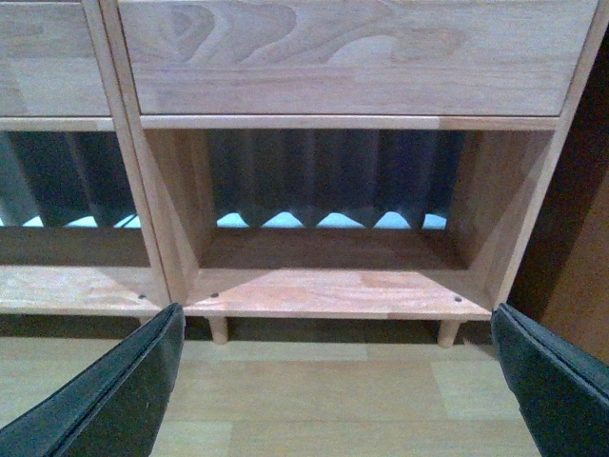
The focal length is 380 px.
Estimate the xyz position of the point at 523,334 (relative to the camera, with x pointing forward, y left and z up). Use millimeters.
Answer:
(87, -51, -24)

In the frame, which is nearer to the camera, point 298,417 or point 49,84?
point 49,84

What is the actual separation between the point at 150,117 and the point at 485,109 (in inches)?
16.41

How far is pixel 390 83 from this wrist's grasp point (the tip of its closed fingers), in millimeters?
410

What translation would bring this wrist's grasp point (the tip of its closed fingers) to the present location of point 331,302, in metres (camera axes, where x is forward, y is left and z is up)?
(0.613, -0.043, -0.108)

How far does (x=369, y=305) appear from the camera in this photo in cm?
70.4

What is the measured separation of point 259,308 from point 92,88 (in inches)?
17.02

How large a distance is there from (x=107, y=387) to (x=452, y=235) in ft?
2.839

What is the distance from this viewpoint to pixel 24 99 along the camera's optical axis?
18.57 inches

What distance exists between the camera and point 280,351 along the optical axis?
2.489ft

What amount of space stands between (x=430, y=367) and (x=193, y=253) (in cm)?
50.6

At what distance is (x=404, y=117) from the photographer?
463mm

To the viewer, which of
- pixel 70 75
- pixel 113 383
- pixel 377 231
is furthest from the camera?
pixel 377 231

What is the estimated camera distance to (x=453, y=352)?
75.2 centimetres

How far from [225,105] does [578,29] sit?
0.412 meters

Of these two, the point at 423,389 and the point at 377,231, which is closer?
the point at 423,389

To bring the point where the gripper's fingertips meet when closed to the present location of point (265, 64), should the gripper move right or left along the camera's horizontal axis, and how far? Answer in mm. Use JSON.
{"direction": "left", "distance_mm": 53}

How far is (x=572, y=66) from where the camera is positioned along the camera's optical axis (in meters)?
0.438

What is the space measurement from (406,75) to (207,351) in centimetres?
61.5

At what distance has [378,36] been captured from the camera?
42.2 cm

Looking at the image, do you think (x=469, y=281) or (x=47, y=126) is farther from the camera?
(x=469, y=281)

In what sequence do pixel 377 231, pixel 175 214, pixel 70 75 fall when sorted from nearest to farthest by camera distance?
1. pixel 70 75
2. pixel 175 214
3. pixel 377 231

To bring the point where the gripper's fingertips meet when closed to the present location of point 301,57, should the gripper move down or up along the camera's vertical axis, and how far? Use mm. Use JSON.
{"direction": "up", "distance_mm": 224}

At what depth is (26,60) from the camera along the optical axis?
449mm

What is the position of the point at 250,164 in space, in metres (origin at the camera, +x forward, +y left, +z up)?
(0.843, 0.120, 0.153)

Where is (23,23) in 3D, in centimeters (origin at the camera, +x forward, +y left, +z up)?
(42.7, 32.0, 23.8)

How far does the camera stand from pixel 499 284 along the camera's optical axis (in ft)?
2.092
